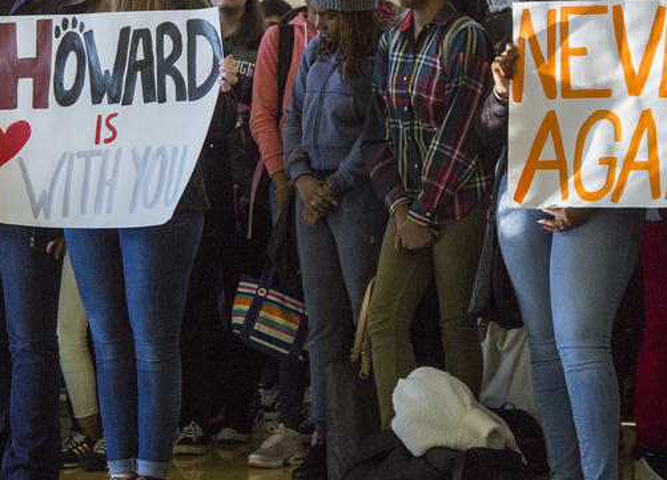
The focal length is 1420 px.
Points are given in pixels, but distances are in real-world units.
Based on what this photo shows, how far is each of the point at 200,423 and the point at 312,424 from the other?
39 centimetres

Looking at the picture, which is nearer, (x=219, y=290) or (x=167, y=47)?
(x=167, y=47)

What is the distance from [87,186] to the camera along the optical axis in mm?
3396

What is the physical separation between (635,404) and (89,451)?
1618mm

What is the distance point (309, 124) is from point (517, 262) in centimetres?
78

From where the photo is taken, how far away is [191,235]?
3.41 m

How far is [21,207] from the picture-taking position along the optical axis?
11.1 feet

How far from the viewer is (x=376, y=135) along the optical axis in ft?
12.6

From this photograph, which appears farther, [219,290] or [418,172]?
[219,290]

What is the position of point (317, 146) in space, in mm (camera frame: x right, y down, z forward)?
(-44, -262, 3951)

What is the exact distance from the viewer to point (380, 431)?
12.6 ft

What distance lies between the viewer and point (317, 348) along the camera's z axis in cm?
400

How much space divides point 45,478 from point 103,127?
879mm

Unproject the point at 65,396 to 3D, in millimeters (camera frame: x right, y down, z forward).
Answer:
(-1071, 628, 5640)

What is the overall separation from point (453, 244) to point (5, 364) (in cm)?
119

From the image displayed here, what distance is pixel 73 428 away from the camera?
4.57m

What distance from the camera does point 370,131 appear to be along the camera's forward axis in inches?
151

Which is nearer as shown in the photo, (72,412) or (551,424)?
(551,424)

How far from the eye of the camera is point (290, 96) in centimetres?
409

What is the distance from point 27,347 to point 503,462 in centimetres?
125

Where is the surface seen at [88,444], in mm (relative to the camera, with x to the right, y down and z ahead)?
(-755, 631, 4353)
